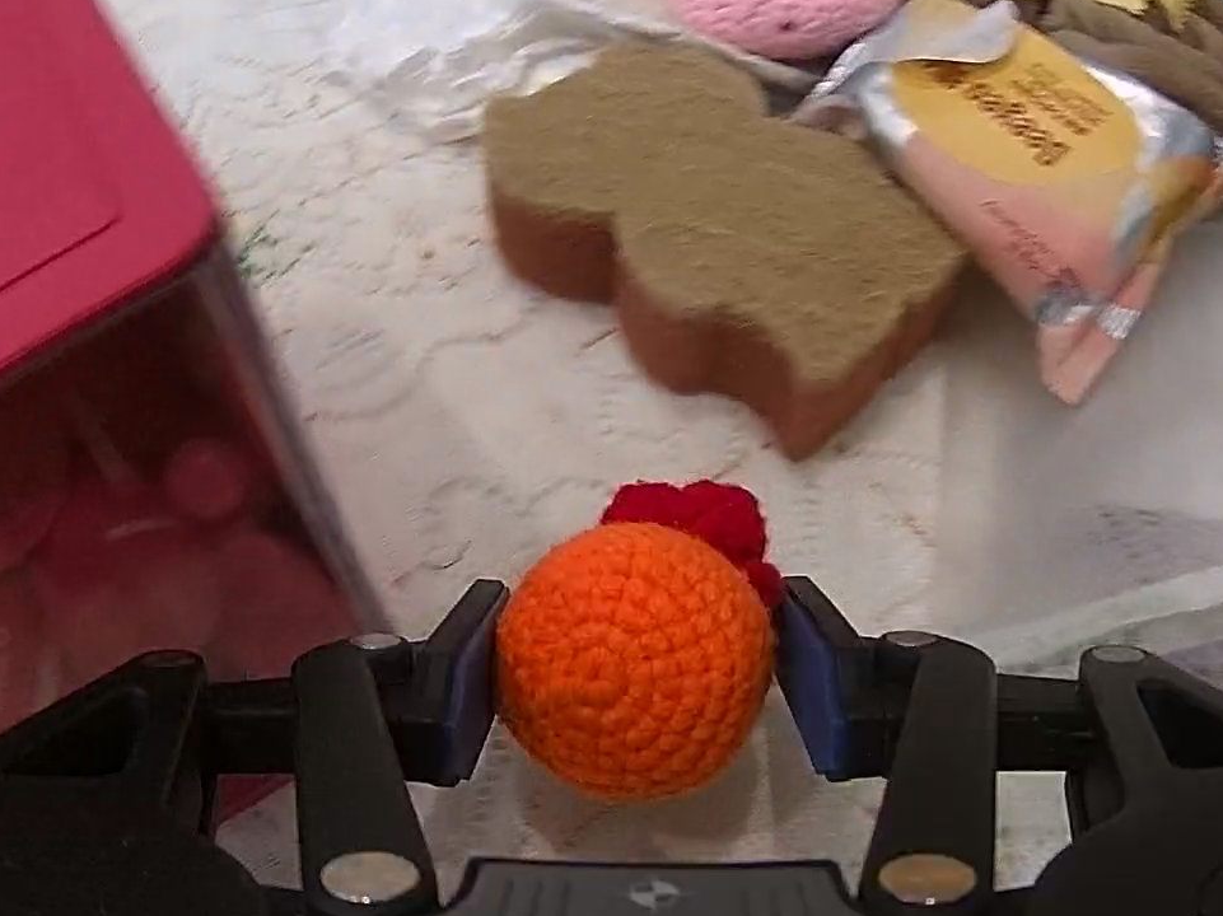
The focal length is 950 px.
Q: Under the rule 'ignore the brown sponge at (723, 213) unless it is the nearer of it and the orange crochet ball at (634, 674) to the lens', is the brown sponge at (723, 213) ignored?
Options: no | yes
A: yes
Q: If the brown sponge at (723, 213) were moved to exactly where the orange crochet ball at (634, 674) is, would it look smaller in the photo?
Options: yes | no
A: no
